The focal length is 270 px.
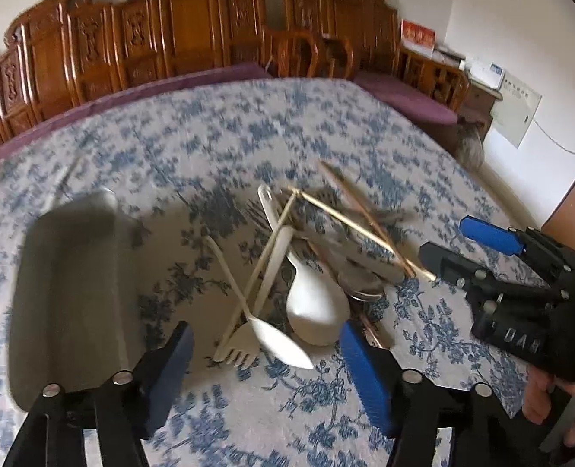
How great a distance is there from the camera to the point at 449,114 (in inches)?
37.06

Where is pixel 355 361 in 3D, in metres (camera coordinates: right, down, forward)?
(0.029, 0.051, 0.096)

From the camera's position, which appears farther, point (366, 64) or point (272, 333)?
point (366, 64)

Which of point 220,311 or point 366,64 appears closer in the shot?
point 220,311

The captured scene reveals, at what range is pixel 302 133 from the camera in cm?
42.0

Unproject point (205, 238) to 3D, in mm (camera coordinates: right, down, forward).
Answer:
(-83, 5, 260)

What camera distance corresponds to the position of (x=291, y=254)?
245 millimetres

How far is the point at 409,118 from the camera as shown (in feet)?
2.92

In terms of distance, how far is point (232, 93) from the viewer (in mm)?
531

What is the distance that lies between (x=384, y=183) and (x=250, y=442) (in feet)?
1.12

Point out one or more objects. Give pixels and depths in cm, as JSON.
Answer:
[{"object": "chopsticks", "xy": [359, 227], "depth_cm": 28.0}, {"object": "empty grey tray", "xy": [65, 291], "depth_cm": 19.7}, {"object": "white plastic fork", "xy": [244, 353], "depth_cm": 18.8}, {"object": "white ceramic spoon", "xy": [316, 304], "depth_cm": 19.8}, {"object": "flowered tablecloth", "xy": [268, 417], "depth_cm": 15.9}]

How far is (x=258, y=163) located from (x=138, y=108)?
0.37 metres

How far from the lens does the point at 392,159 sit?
0.40 meters

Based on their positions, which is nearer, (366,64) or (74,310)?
(74,310)

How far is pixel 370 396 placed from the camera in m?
0.08

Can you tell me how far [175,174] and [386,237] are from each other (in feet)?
0.89

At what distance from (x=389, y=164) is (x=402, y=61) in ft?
4.40

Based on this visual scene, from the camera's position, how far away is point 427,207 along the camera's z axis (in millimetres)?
331
